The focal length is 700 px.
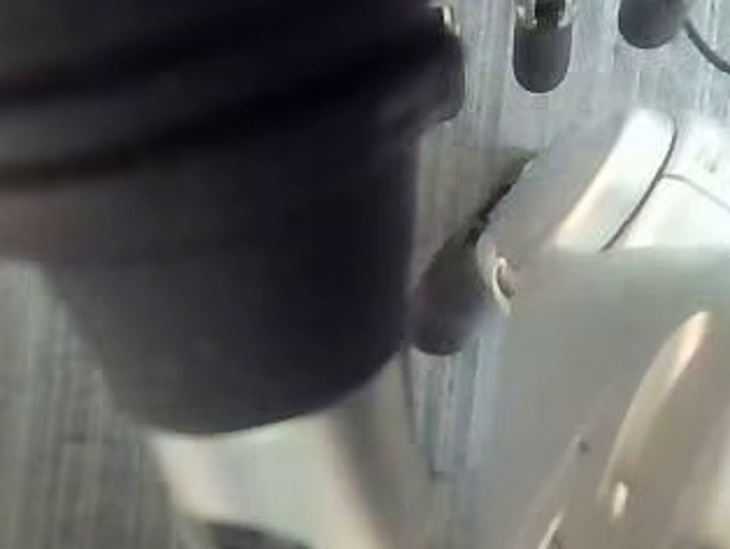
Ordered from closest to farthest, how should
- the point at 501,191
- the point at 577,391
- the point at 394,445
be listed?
the point at 394,445 < the point at 577,391 < the point at 501,191

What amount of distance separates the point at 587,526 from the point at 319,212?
0.125 m

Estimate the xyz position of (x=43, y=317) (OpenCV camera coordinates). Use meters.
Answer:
(-0.273, 0.035, 0.607)

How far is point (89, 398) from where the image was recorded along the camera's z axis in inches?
23.93

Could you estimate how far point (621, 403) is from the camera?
0.159m

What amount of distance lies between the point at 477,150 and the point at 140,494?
15.77 inches

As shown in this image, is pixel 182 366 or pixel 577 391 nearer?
pixel 182 366

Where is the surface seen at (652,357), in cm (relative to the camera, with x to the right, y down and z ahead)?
(6.3, 1.8, 15.6)

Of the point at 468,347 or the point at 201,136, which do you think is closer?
the point at 201,136

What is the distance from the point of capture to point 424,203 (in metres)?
0.569

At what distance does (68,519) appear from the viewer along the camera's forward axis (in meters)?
0.618

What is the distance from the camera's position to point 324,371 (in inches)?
2.60

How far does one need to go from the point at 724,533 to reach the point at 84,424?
22.96 inches

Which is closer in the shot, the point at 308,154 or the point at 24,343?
the point at 308,154

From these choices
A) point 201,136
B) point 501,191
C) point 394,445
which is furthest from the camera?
point 501,191

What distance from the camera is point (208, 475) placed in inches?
2.70

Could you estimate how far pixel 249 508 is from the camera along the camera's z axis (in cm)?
7.0

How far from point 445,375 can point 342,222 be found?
1.749ft

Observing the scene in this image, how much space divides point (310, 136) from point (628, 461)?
11.8 centimetres

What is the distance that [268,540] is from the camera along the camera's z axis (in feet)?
0.239

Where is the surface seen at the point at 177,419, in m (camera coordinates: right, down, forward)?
(-0.017, 0.013, 0.066)

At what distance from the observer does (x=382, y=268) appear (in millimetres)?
65

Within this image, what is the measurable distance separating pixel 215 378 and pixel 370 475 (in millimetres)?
22
